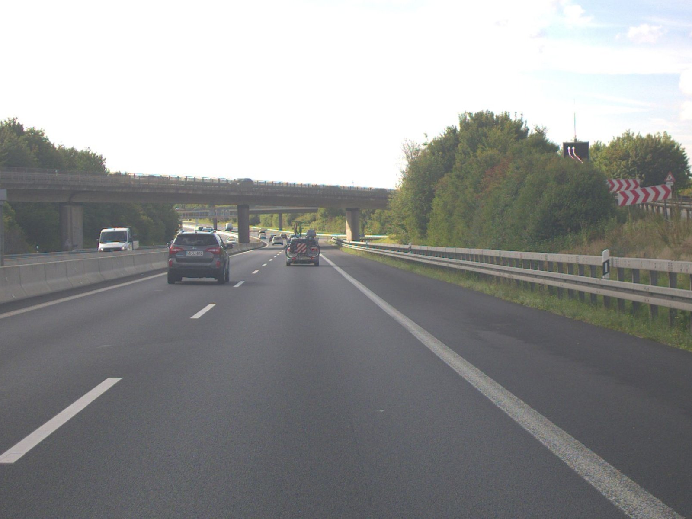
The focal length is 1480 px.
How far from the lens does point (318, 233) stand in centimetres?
7989

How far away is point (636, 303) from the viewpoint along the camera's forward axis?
1124 inches

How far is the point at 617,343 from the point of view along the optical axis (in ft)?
70.6

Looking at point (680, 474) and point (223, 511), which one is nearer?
point (223, 511)

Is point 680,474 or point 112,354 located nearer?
point 680,474

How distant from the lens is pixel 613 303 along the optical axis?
30.3m

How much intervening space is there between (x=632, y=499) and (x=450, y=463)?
5.50 feet

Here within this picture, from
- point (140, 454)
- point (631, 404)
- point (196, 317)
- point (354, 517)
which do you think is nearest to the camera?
point (354, 517)

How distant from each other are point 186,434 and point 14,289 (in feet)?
73.9

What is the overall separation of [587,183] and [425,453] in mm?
47951

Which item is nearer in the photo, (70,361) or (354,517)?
(354,517)

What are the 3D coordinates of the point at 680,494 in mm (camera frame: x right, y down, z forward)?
(2002, 1395, 8902)

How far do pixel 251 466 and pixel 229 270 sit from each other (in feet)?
120

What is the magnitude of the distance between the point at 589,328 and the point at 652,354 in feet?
17.9

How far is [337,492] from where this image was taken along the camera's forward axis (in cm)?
897

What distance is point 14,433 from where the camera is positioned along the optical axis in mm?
11458

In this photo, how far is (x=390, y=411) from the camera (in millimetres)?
12992

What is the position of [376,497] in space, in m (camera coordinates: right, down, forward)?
(0.18, 1.40, 8.76)

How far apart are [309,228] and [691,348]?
196 feet

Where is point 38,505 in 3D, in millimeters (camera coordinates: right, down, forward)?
(-1736, 1383, 8358)

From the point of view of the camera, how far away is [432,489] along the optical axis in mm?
9094

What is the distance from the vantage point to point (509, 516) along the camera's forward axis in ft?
26.8

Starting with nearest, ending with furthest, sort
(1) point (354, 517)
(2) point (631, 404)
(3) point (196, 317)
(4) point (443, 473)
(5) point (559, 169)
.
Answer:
(1) point (354, 517) < (4) point (443, 473) < (2) point (631, 404) < (3) point (196, 317) < (5) point (559, 169)
